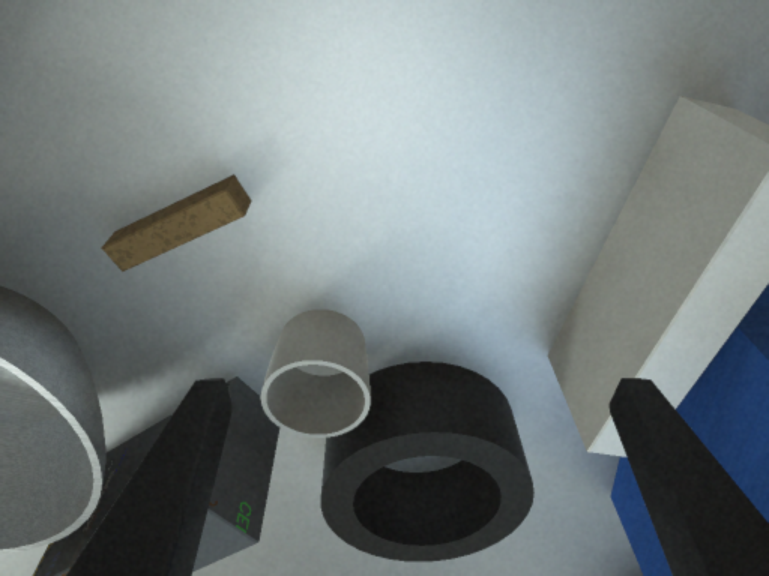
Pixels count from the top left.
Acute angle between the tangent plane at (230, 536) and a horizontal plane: 2°
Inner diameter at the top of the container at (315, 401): 4.4 cm
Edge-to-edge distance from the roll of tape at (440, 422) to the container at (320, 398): 0.7 cm
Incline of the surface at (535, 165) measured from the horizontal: 0°
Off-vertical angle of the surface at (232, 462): 0°
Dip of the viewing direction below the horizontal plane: 56°
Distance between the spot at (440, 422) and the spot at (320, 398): 6.3 cm
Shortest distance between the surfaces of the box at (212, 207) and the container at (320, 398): 6.0 cm
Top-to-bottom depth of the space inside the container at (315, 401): 3.8 cm
